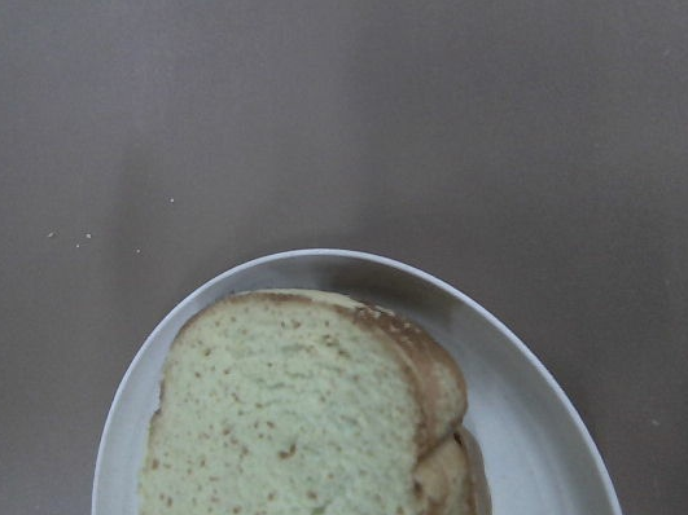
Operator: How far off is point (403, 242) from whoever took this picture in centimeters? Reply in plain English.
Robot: The distance from the camera to point (403, 242) is 22.2 cm.
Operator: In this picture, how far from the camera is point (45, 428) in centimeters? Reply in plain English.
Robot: The camera's distance to point (45, 428) comes out to 30.5 cm.
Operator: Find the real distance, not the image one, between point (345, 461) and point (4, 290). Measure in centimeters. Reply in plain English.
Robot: The actual distance between point (345, 461) and point (4, 290) is close to 25.3 cm.
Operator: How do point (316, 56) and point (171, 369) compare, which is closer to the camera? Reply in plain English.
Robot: Comparing point (316, 56) with point (171, 369), the nearer to the camera is point (171, 369).
